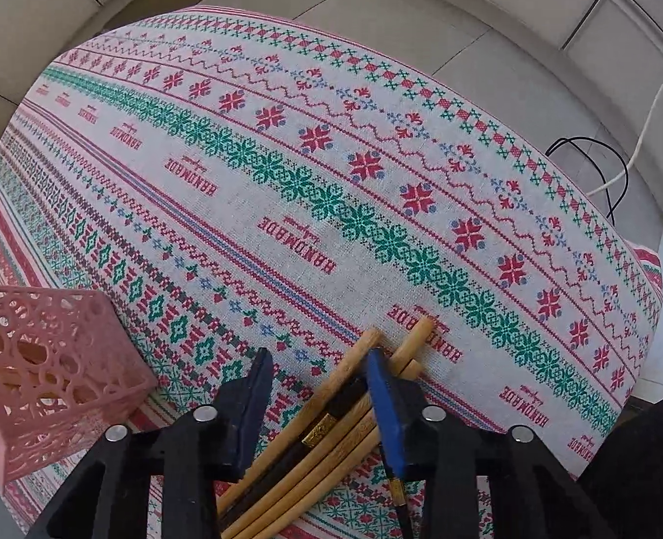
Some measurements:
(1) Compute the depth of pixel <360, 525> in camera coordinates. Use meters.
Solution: 0.121 meters
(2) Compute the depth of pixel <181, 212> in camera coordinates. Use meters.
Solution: 0.143 meters
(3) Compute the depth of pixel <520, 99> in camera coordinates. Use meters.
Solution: 0.395 meters
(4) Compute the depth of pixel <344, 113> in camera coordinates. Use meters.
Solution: 0.139 meters
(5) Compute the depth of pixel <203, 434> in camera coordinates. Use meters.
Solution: 0.066 meters
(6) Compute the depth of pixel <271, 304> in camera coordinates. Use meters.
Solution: 0.135 meters
